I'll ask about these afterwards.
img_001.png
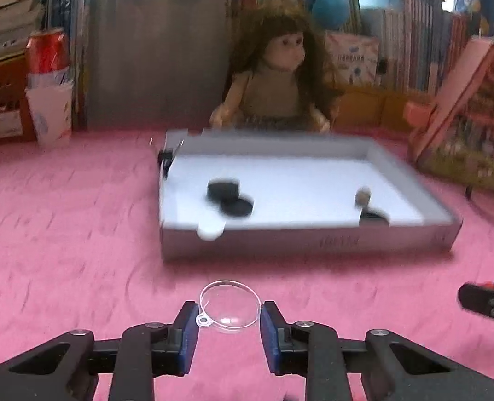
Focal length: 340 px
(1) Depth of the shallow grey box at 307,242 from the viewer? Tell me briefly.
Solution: 11.1 inches.
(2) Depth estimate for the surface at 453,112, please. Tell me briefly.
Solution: Depth: 17.7 inches.
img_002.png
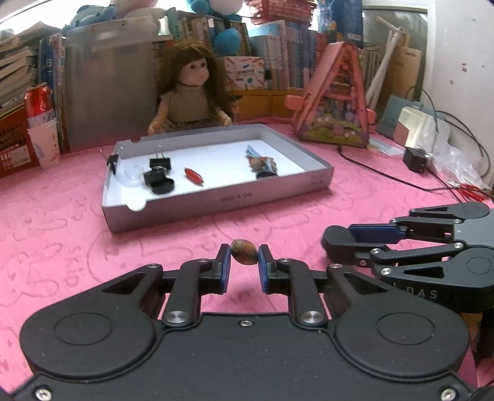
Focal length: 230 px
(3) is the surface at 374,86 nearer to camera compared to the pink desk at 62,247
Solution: No
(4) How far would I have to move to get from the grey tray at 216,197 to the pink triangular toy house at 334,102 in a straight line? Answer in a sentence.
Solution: The distance is about 15.1 inches.
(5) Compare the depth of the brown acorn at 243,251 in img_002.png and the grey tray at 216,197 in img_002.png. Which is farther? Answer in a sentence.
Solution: That's the grey tray.
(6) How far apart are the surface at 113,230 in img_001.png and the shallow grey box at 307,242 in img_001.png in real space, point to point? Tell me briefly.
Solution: Best guess: 6.9 inches.
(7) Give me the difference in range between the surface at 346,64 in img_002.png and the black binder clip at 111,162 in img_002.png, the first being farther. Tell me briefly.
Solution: Just about 4.8 inches.
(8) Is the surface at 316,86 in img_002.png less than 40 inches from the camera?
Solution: Yes
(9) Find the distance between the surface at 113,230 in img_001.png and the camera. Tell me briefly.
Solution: Close to 11.8 inches.
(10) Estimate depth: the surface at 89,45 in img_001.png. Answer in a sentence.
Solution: The camera is 19.0 inches from the surface at 89,45 in img_001.png.
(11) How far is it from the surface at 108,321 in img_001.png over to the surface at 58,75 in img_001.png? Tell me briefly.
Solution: Around 15.0 inches.
